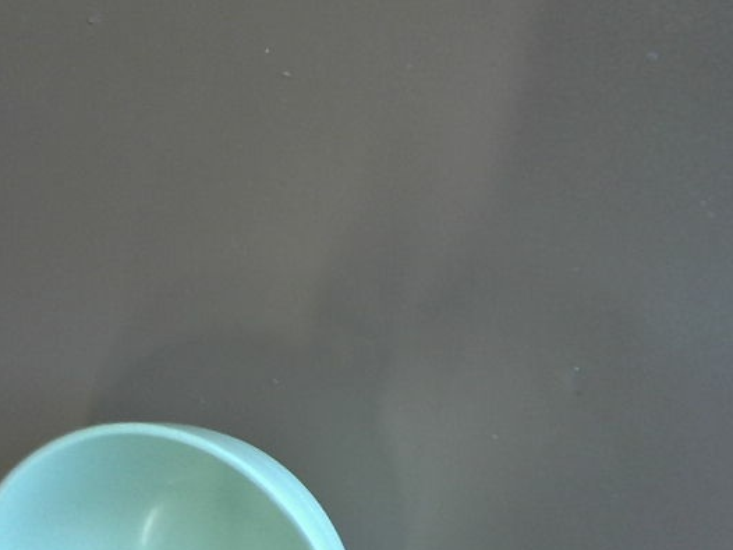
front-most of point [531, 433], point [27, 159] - Point [531, 433]
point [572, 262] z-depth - 0.21 meters
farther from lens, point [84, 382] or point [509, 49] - Point [84, 382]
